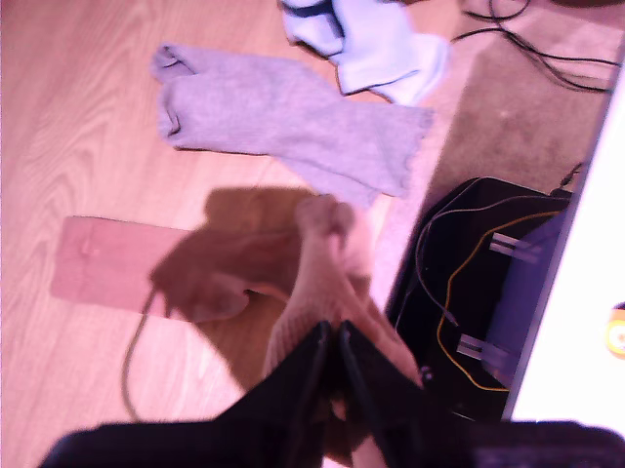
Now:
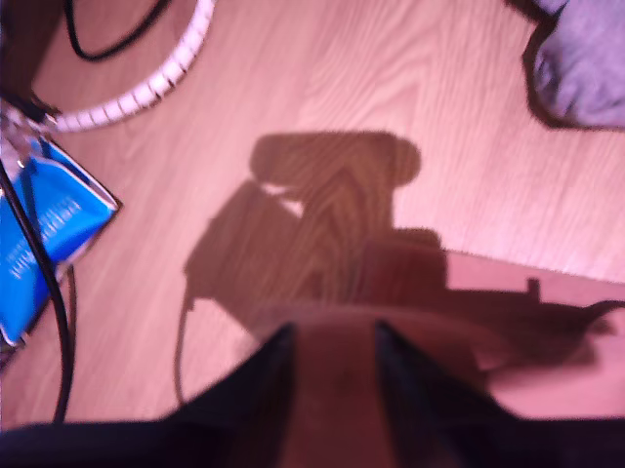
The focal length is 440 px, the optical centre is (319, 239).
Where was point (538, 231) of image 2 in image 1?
[171, 207]
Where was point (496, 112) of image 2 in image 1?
[149, 141]
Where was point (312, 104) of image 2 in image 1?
[40, 134]
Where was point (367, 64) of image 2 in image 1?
[76, 110]
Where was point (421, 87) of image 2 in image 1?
[108, 125]
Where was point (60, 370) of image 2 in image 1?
out of view
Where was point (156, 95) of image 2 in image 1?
out of view
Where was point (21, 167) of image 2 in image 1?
out of view
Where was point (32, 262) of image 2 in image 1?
out of view
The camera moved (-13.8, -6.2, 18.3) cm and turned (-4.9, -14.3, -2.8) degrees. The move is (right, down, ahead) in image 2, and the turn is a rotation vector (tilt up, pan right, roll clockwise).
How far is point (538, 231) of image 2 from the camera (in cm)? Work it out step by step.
Same point in image 1: (171, 207)
Lens distortion: small
Corrected for the turn = (171, 207) rotated by (4.9, 14.3, 2.8) degrees = (288, 167)
Shift in x = 288 - 538 = -250 px
Pixels from centre = 288 - 319 = -31 px
Depth = (focal length * move right - pixels from centre * move ahead) / shift = (440 * (-13.8) - (-31) * 18.3) / (-250) = (-6072 - (-567.3)) / (-250) = -5504.7 / (-250) = 22.0 cm
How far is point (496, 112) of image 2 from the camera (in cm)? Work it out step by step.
Same point in image 1: (149, 141)
Lens distortion: small
Corrected for the turn = (149, 141) rotated by (4.9, 14.3, 2.8) degrees = (270, 102)
Shift in x = 270 - 496 = -226 px
Pixels from centre = 270 - 319 = -49 px
Depth = (focal length * move right - pixels from centre * move ahead) / shift = (440 * (-13.8) - (-49) * 18.3) / (-226) = (-6072 - (-896.7)) / (-226) = -5175.3 / (-226) = 22.9 cm
